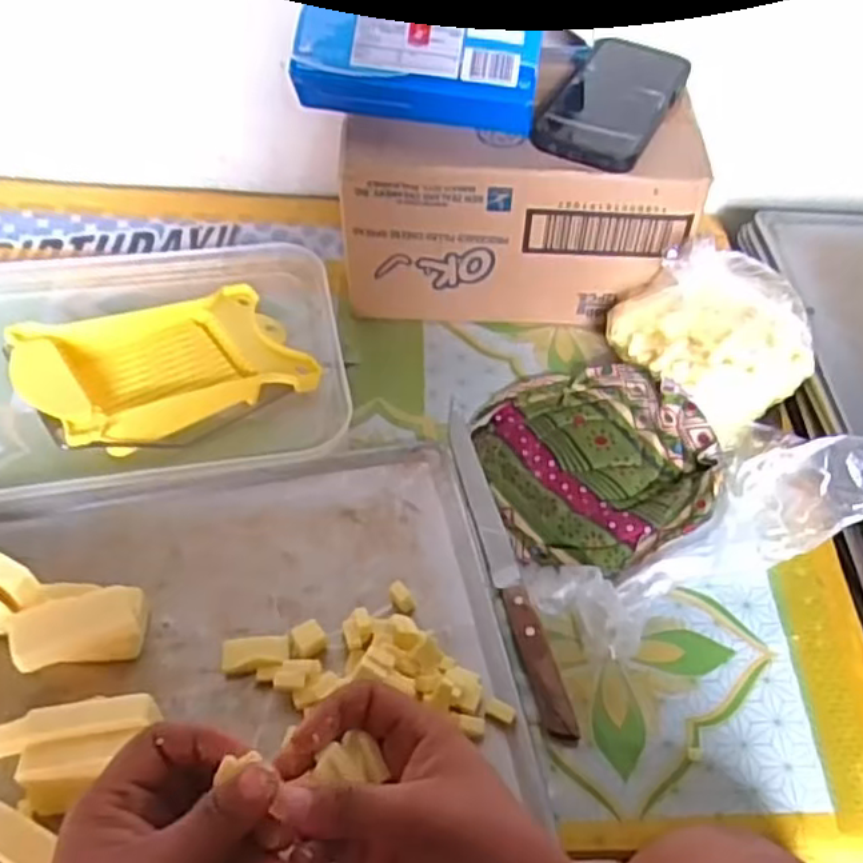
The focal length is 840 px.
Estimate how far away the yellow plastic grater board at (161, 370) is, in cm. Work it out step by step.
Edge pixels: (22, 402), (306, 352)
True span parallel to the image plane ≈ 21.6 cm
Span in pixels = √((306 - 22)² + (402 - 352)²) = 288 px
Distance from the camera = focal length × true span / span in pixels = 840 × 21.6 / 288 = 63.0 cm
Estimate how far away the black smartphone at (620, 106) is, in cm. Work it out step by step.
Edge pixels: (647, 46), (571, 162)
True span parallel to the image plane ≈ 10.9 cm
Span in pixels = √((647 - 571)² + (162 - 46)²) = 139 px
Distance from the camera = focal length × true span / span in pixels = 840 × 10.9 / 139 = 65.9 cm
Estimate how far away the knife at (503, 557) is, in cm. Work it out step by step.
Edge pixels: (450, 415), (566, 744)
True span parallel to the image plane ≈ 24.1 cm
Span in pixels = √((566 - 450)² + (744 - 415)²) = 349 px
Distance from the camera = focal length × true span / span in pixels = 840 × 24.1 / 349 = 58.0 cm
